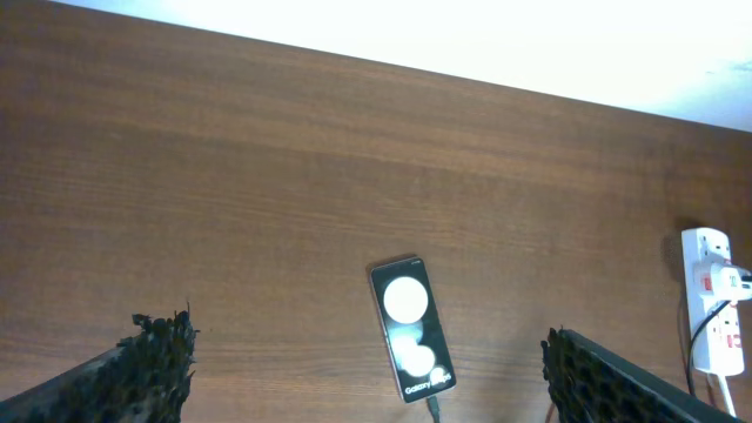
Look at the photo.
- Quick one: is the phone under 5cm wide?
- No
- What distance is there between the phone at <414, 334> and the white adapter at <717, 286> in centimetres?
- Roughly 42.6cm
